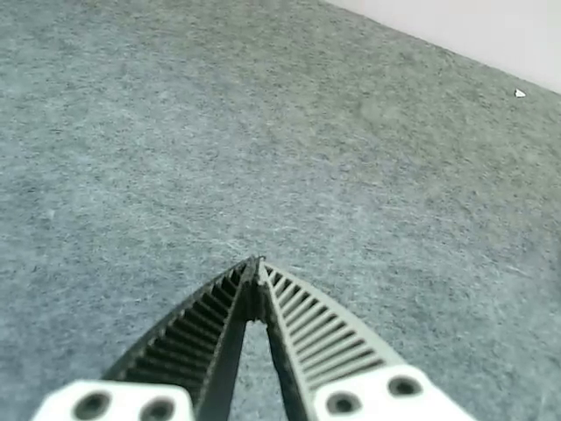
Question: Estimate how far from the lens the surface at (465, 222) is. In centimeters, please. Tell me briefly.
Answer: Relative to the camera, the surface at (465, 222) sits at a depth of 24.7 centimetres.

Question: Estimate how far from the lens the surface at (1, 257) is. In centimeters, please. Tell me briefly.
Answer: Relative to the camera, the surface at (1, 257) sits at a depth of 18.1 centimetres.

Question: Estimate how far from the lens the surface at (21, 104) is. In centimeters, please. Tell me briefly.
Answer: Relative to the camera, the surface at (21, 104) sits at a depth of 24.3 centimetres.

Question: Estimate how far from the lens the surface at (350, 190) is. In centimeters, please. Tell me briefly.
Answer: Relative to the camera, the surface at (350, 190) sits at a depth of 24.6 centimetres.

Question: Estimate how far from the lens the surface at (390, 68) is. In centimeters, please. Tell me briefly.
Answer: Relative to the camera, the surface at (390, 68) sits at a depth of 34.5 centimetres.

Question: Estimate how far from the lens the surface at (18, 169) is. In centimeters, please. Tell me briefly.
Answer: Relative to the camera, the surface at (18, 169) sits at a depth of 21.3 centimetres.

